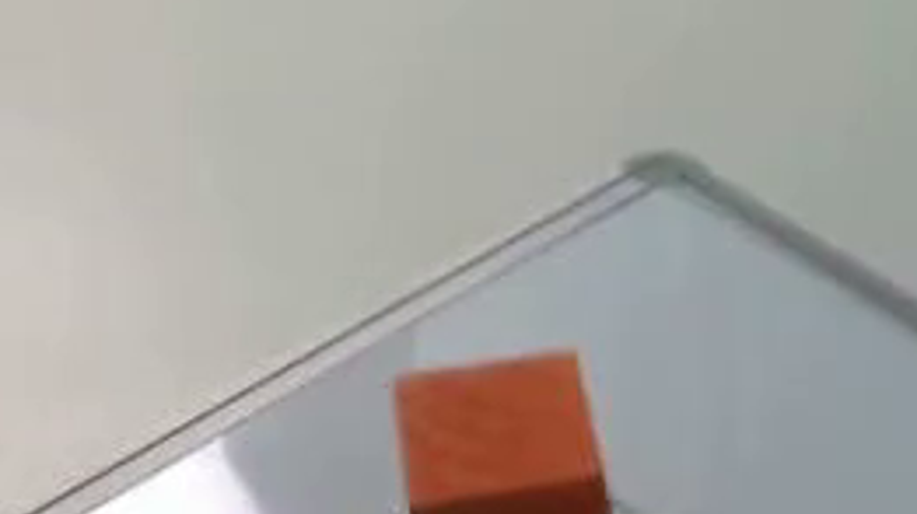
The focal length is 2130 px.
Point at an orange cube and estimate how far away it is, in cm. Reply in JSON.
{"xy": [495, 438], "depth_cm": 53.9}
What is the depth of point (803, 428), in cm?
69.6
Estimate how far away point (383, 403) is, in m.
0.696
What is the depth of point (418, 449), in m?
0.536
